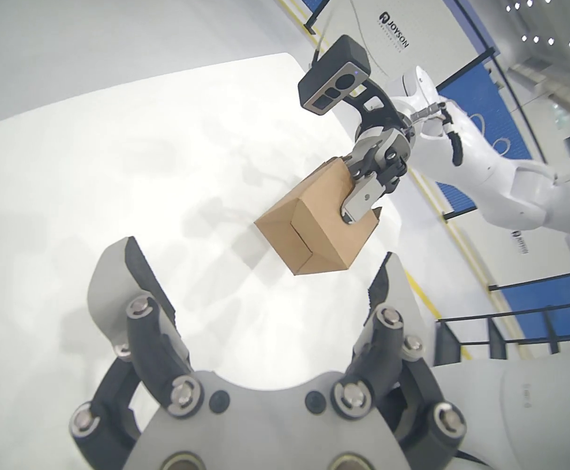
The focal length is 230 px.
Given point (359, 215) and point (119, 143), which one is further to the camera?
point (119, 143)

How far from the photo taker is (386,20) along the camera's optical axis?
2191mm

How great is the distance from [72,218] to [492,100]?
3.218m

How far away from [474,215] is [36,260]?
12.105 ft

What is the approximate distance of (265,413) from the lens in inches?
2.00

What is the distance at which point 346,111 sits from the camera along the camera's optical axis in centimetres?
234.1

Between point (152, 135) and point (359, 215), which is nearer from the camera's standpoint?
point (359, 215)

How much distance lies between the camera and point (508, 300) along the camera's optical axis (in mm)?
2965

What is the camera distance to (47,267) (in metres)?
0.172

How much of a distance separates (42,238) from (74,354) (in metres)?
0.106

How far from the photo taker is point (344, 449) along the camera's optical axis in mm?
46

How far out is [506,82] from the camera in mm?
2101

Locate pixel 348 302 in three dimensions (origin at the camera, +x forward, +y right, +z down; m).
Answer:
(0.430, 0.120, 0.129)

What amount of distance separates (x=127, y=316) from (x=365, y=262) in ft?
1.652

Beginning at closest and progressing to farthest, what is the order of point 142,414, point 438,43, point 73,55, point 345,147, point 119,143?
point 142,414
point 119,143
point 345,147
point 73,55
point 438,43

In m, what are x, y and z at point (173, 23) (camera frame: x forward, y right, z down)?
(1.251, -0.659, -1.259)

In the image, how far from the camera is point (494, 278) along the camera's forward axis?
3026 millimetres

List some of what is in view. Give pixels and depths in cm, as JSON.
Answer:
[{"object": "lettered sign", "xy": [394, 33], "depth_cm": 222.1}]
